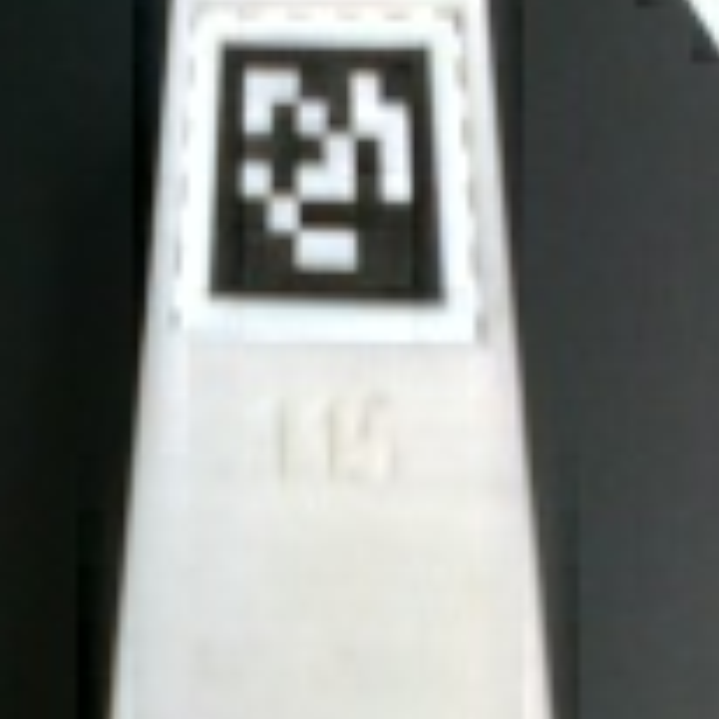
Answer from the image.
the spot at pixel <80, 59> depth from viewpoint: 0.156 m
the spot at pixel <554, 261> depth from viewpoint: 0.144 m
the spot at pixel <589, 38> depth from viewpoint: 0.162 m
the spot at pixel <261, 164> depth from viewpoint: 0.090 m
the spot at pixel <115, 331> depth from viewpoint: 0.136 m
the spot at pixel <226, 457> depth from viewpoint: 0.078 m
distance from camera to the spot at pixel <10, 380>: 0.132 m
